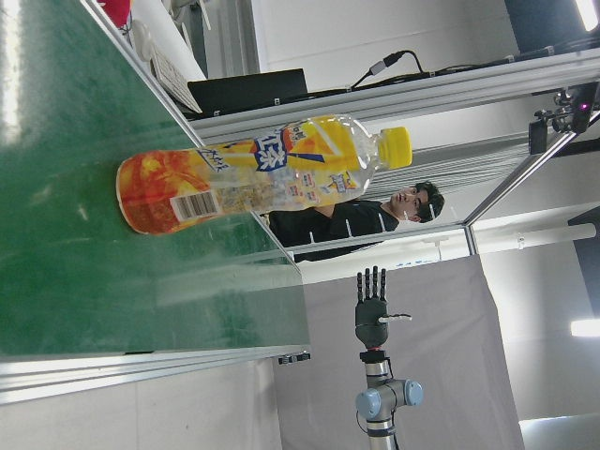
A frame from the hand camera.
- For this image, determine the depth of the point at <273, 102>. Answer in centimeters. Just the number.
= 77.0
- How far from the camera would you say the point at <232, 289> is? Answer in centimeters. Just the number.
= 61.2
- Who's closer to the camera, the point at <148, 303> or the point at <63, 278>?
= point at <63, 278>
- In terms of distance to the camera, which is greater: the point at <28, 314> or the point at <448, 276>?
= point at <448, 276>
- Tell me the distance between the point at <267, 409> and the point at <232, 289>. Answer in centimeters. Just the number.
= 113.6
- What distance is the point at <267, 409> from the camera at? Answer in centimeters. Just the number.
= 158.5
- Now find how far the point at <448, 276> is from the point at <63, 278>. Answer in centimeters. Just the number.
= 174.8
